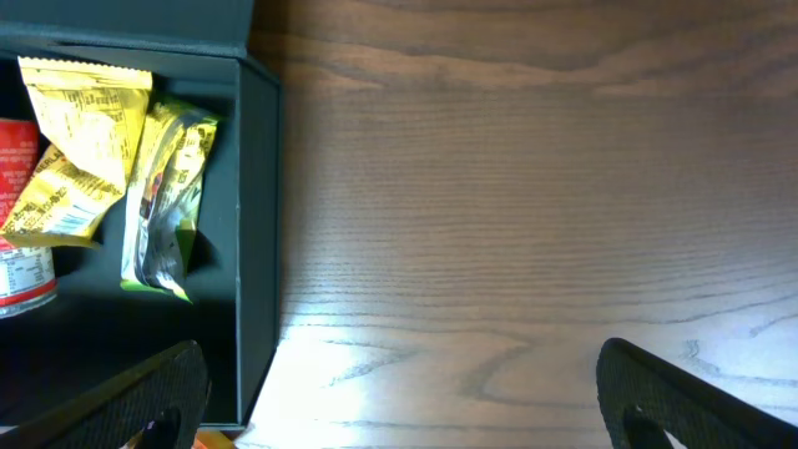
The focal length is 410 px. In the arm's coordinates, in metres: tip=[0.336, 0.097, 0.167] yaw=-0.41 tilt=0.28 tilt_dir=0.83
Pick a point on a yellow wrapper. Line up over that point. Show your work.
Yellow wrapper: at (90, 97)
Going straight down, the gripper lands at: (371, 232)
Offset right in the image ~ -0.141 m
Offset up in the image ~ 0.077 m
Image right, in the arm's axes = (cos(yaw), sin(yaw)) = (cos(-0.41), sin(-0.41)) = (0.917, -0.399)
Image up, in the arm's axes = (-sin(yaw), cos(yaw)) = (0.399, 0.917)
Move = offset right * image right + offset up * image up = -0.141 * (0.917, -0.399) + 0.077 * (0.399, 0.917) = (-0.099, 0.127) m
Target = tip + move = (0.336, 0.097) + (-0.099, 0.127) = (0.237, 0.224) m
Distance to move = sqrt((-0.099)**2 + 0.127**2) = 0.161 m
Lined up before the move (within 0.02 m)? 0.161 >= 0.02, so no
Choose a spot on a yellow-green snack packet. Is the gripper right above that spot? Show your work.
Yellow-green snack packet: at (165, 188)
Going straight down, the gripper lands at: (371, 232)
Offset right in the image ~ -0.115 m
Offset up in the image ~ 0.031 m
Image right, in the arm's axes = (cos(yaw), sin(yaw)) = (cos(-0.41), sin(-0.41)) = (0.917, -0.399)
Image up, in the arm's axes = (-sin(yaw), cos(yaw)) = (0.399, 0.917)
Move = offset right * image right + offset up * image up = -0.115 * (0.917, -0.399) + 0.031 * (0.399, 0.917) = (-0.093, 0.074) m
Target = tip + move = (0.336, 0.097) + (-0.093, 0.074) = (0.243, 0.171) m
Distance to move = sqrt((-0.093)**2 + 0.074**2) = 0.119 m
Lined up (within 0.02 m)? 0.119 >= 0.02, so no
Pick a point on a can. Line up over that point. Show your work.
Can: at (26, 262)
Going straight down, the gripper lands at: (371, 232)
Offset right in the image ~ -0.184 m
Offset up in the image ~ -0.007 m
Image right, in the arm's axes = (cos(yaw), sin(yaw)) = (cos(-0.41), sin(-0.41)) = (0.917, -0.399)
Image up, in the arm's axes = (-sin(yaw), cos(yaw)) = (0.399, 0.917)
Move = offset right * image right + offset up * image up = -0.184 * (0.917, -0.399) + (-0.007) * (0.399, 0.917) = (-0.172, 0.067) m
Target = tip + move = (0.336, 0.097) + (-0.172, 0.067) = (0.164, 0.164) m
Distance to move = sqrt((-0.172)**2 + 0.067**2) = 0.185 m
Lined up before the move (within 0.02 m)? 0.185 >= 0.02, so no
